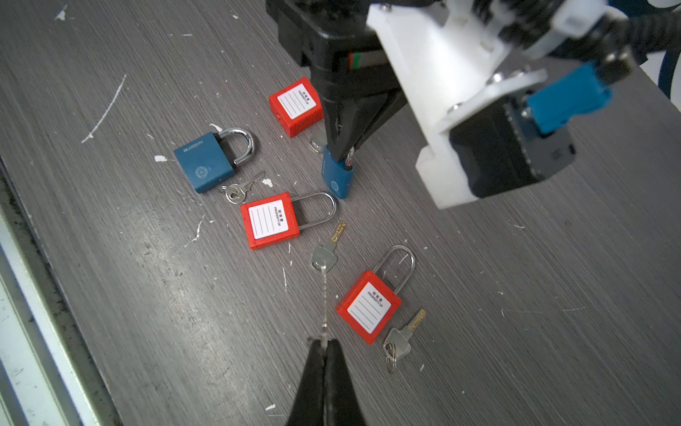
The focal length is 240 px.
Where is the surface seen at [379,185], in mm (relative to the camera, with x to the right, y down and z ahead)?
(57, -28, 252)

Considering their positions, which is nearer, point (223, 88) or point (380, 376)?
point (380, 376)

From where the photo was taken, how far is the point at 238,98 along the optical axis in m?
0.257

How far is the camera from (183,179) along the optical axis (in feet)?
0.763

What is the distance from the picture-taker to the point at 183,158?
0.220 m

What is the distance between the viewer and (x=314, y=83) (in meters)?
0.120

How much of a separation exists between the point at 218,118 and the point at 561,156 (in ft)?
0.874

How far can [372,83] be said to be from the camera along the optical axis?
0.412ft

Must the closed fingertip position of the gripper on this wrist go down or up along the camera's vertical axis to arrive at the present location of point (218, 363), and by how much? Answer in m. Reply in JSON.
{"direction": "down", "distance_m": 0.068}

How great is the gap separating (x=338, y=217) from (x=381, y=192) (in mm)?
54

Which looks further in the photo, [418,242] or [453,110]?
[418,242]

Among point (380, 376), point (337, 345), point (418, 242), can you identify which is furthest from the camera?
point (418, 242)

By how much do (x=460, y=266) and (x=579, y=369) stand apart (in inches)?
5.76

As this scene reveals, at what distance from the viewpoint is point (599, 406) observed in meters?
0.229

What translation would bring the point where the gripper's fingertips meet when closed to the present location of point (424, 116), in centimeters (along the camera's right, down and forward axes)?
(4.4, -9.0, 0.8)

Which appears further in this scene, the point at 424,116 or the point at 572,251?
the point at 572,251

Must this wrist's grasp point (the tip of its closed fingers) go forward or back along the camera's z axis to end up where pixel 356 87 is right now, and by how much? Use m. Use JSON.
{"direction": "forward", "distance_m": 0.028}

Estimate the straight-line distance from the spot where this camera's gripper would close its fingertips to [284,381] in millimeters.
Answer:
142

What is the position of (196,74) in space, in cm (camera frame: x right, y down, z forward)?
(-13.8, -14.2, 25.8)

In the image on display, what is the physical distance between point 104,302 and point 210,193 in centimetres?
12.2

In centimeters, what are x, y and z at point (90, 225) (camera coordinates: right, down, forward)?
(-21.2, 0.9, 21.6)

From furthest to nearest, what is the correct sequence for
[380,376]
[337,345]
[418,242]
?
[418,242] > [380,376] > [337,345]

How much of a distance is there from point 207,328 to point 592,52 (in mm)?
265

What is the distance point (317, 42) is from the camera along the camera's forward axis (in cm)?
10.2

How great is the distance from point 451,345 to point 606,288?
190 millimetres

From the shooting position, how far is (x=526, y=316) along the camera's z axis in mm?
240

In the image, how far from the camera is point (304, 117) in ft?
0.782
